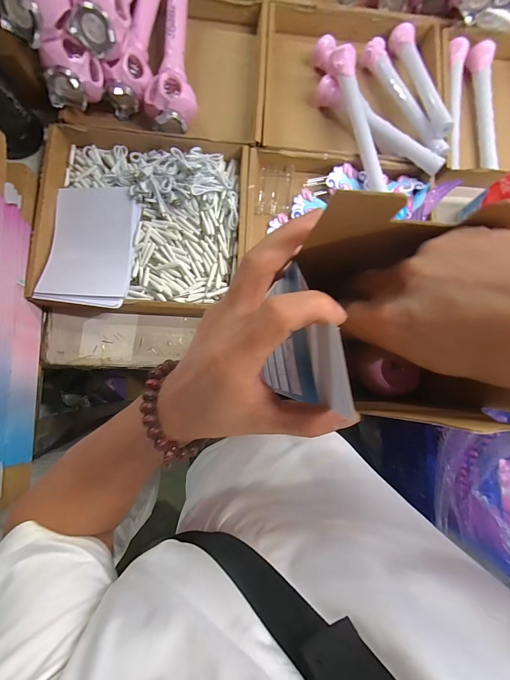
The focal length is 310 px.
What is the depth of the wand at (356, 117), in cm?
61.6
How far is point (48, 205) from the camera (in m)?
0.559
